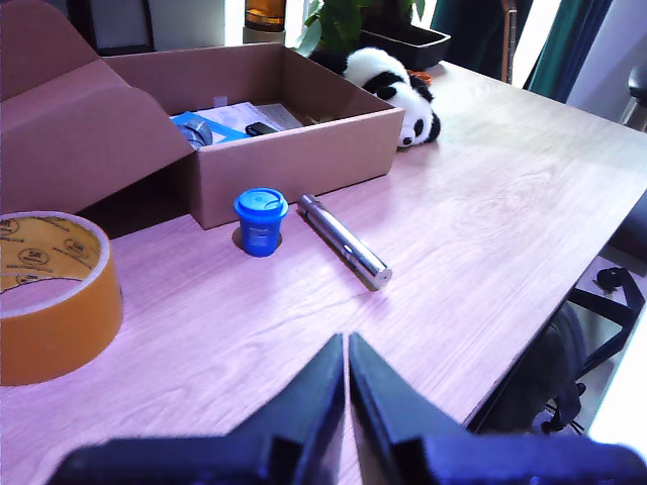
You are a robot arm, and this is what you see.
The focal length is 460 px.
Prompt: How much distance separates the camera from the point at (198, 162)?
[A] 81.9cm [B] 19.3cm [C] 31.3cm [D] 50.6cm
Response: C

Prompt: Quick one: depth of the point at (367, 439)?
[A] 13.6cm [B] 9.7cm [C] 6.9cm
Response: B

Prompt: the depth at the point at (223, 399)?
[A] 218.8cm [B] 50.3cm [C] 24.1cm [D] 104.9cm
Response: C

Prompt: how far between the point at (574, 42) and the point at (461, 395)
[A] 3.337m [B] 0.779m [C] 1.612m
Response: C

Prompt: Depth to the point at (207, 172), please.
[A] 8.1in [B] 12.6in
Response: B

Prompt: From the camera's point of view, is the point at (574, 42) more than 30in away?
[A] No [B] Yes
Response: B

